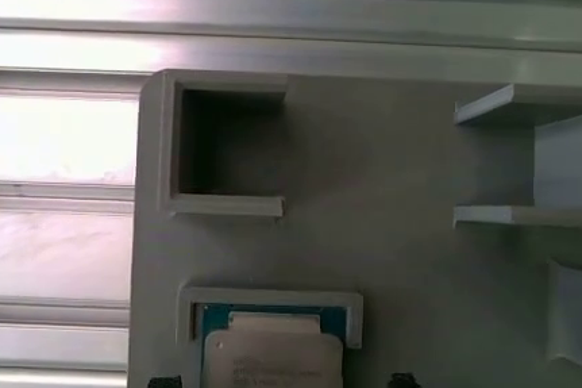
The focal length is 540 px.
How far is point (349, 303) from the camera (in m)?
0.17
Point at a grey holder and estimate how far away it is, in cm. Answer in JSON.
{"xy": [550, 162], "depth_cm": 17.4}
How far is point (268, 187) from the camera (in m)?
0.18
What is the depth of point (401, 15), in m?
0.19
